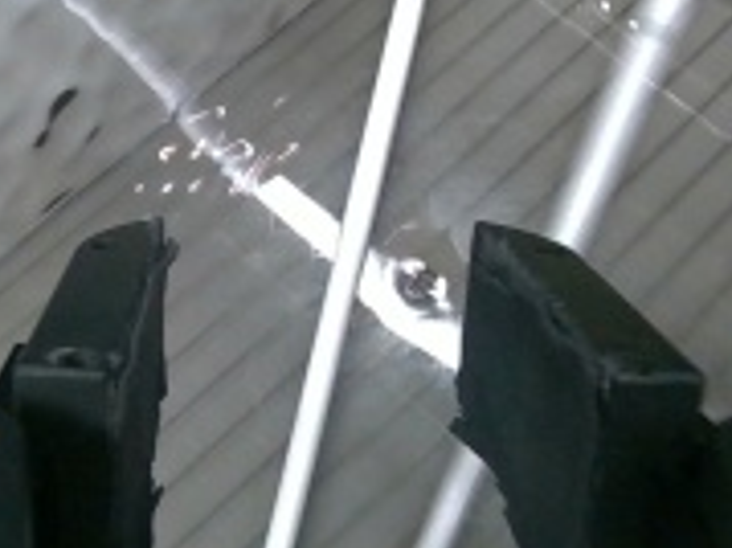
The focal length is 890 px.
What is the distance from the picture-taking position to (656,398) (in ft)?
0.242

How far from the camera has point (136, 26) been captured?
183 mm

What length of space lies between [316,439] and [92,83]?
3.56 inches

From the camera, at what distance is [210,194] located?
210 mm

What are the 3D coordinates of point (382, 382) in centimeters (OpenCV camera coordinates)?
(0.3, 2.3, 19.7)

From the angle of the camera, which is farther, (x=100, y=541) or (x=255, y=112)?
(x=255, y=112)

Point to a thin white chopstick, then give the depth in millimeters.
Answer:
(337, 288), 203 millimeters

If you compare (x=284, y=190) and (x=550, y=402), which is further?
(x=284, y=190)

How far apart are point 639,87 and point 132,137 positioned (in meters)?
0.123

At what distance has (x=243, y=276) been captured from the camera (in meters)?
0.204

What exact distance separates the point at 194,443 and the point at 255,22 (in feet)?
0.338

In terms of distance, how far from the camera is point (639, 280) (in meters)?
0.208

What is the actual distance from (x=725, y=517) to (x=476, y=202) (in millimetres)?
150

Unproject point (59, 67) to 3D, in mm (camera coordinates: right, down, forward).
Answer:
(-63, -42, 172)

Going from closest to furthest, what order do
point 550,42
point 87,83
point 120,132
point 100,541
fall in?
point 100,541, point 87,83, point 120,132, point 550,42

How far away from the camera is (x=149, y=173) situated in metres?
0.212

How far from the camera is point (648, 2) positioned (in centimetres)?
23.3

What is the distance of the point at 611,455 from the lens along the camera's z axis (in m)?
0.075
